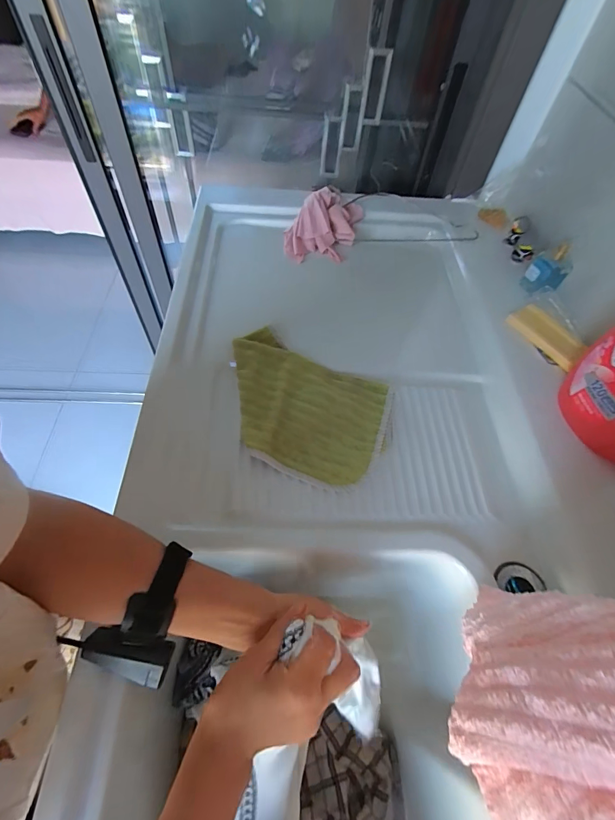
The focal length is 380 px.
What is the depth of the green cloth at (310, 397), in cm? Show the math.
Opposite edges: (233, 357), (385, 431)
Real size ≈ 22.8 cm
Size in the image = √((385 - 233)² + (431 - 357)²) = 169 px
Depth = focal length · real size / size in the image = 380 · 22.8 / 169 = 51.3 cm
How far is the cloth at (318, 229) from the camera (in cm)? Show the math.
Opposite edges: (337, 190), (293, 260)
Real size ≈ 15.9 cm
Size in the image = √((337 - 293)² + (260 - 190)²) = 83 px
Depth = focal length · real size / size in the image = 380 · 15.9 / 83 = 72.8 cm
